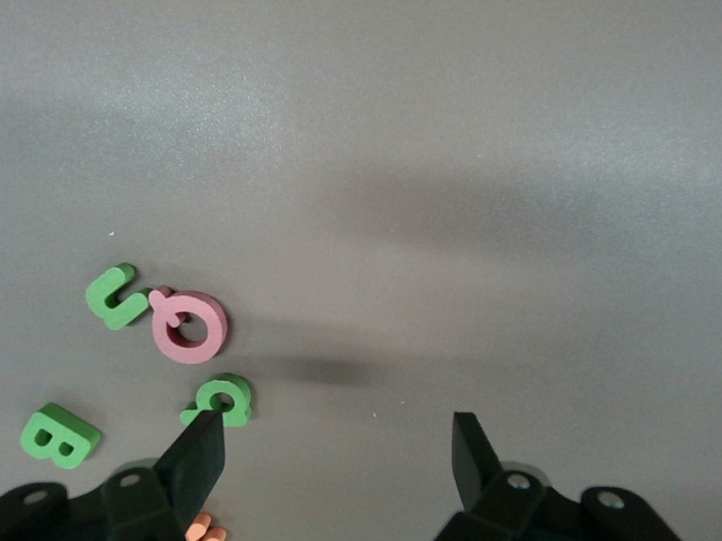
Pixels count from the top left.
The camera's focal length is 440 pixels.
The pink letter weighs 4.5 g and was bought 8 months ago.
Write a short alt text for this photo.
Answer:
Colourful foam-like letters lie on a grey surface near the open black jaws of a gripper.
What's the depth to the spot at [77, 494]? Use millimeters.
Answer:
227 mm
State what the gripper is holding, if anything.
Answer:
The gripper isn't holding anything; its jaws are open.
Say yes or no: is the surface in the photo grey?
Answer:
Yes, it's grey.
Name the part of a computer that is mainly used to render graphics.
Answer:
The GPU (graphics card)
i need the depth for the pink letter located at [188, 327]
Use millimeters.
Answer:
202 mm
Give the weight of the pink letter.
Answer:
The pink letter weighs 4.5 g.
